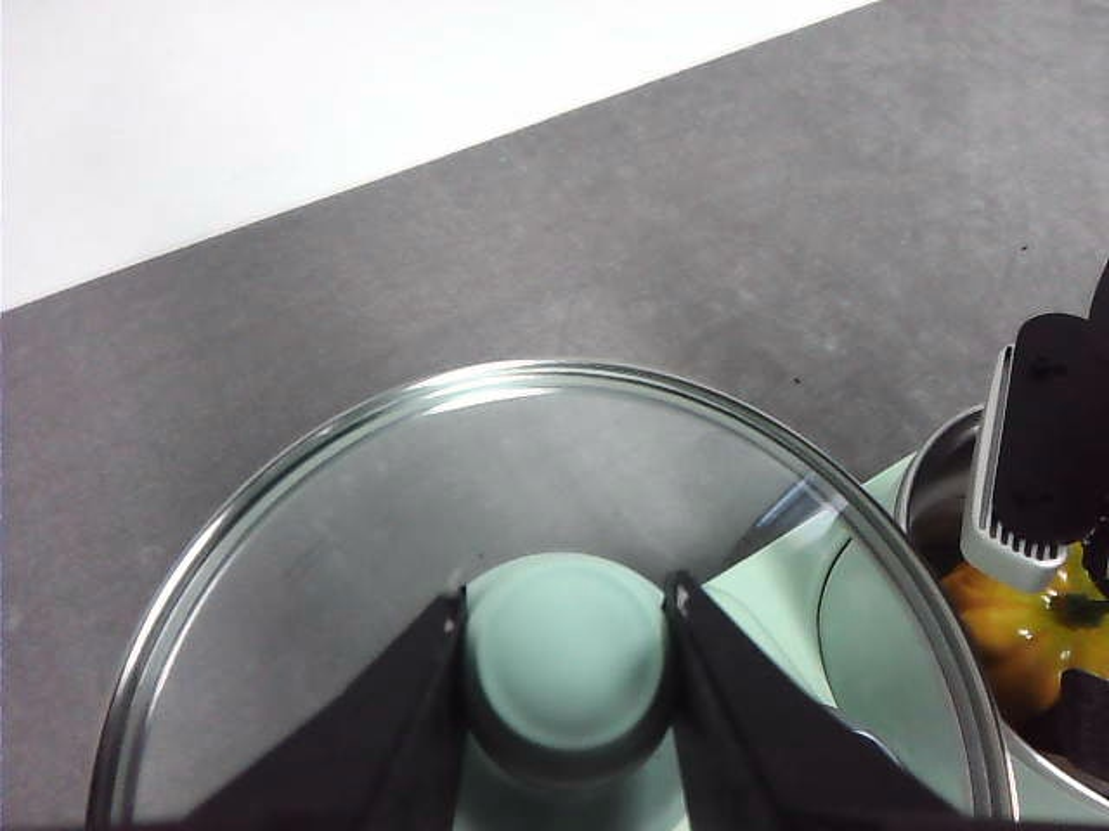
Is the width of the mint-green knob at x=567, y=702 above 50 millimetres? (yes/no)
No.
